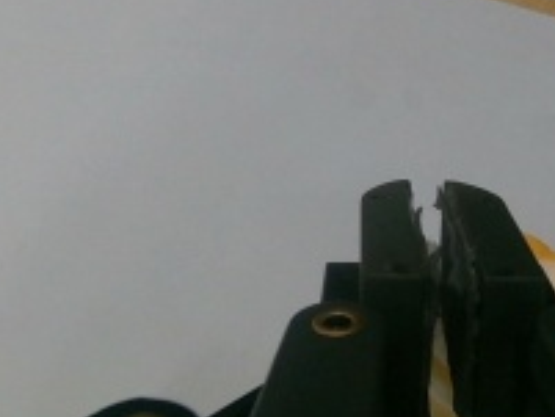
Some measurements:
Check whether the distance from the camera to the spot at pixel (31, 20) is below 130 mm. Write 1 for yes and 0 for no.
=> 0
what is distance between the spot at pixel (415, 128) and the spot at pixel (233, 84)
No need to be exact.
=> approx. 67 mm
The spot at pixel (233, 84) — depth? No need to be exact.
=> approx. 219 mm
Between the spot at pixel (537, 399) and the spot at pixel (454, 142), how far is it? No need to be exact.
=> approx. 129 mm
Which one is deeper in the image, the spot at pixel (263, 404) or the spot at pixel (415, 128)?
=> the spot at pixel (415, 128)
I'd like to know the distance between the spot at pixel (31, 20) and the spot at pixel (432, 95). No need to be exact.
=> approx. 157 mm
